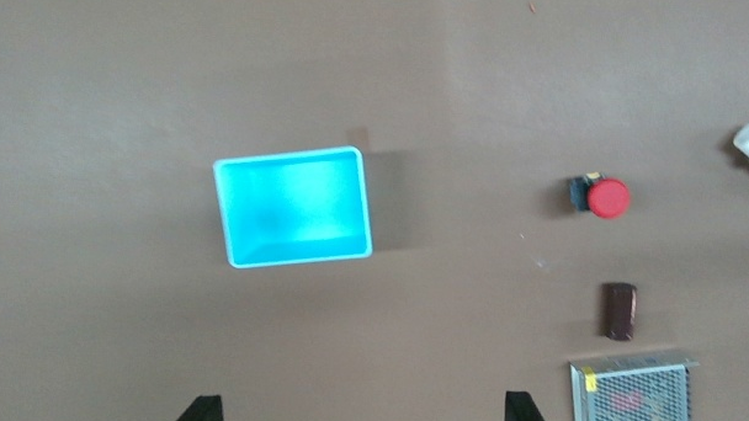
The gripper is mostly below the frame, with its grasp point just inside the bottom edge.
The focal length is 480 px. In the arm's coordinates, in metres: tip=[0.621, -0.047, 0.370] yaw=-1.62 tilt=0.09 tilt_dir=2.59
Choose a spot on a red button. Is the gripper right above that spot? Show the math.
Red button: pixel (607, 197)
Going straight down, the gripper lands at: (403, 222)
Error right in the image ~ 0.199 m
Error up in the image ~ 0.034 m
Image right, in the arm's axes = (cos(yaw), sin(yaw)) = (cos(-1.62), sin(-1.62)) = (-0.049, -0.999)
Image up, in the arm's axes = (-sin(yaw), cos(yaw)) = (0.999, -0.049)
Move = error right * image right + error up * image up = 0.199 * (-0.049, -0.999) + 0.034 * (0.999, -0.049) = (0.024, -0.200) m
Target = tip + move = (0.621, -0.047) + (0.024, -0.200) = (0.645, -0.247) m
Distance to move = sqrt(0.024**2 + (-0.200)**2) = 0.201 m
Lined up (within 0.02 m)? 0.201 >= 0.02, so no
